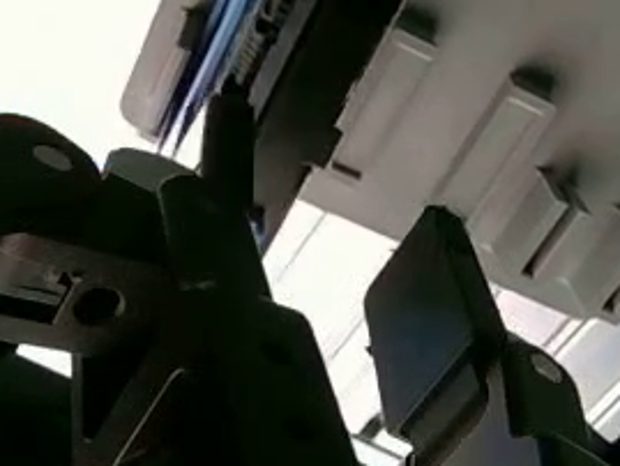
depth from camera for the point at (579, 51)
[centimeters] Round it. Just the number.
32
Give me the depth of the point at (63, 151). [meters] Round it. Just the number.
0.11
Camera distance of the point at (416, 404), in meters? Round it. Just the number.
0.13
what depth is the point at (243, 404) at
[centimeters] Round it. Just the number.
8
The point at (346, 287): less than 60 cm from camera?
Yes.
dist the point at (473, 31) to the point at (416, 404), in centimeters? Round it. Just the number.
21
